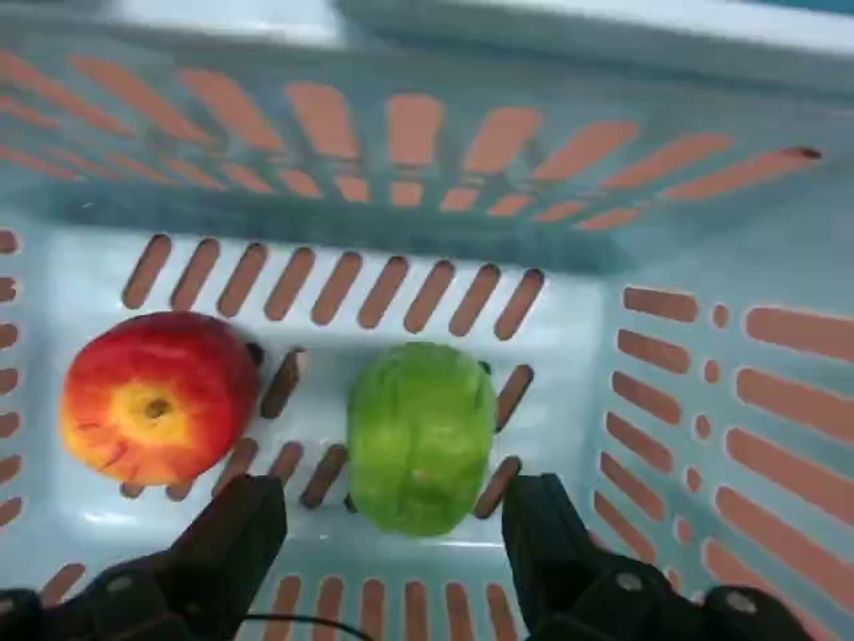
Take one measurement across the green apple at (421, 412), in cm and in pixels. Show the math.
Actual size ~ 7.6 cm
Opposite edges: (417, 536), (424, 342)
Size in the image = sqrt((424 - 417)**2 + (536 - 342)**2) = 194 px
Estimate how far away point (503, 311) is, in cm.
24.8
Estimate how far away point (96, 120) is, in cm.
12.6
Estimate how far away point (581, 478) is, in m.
0.254
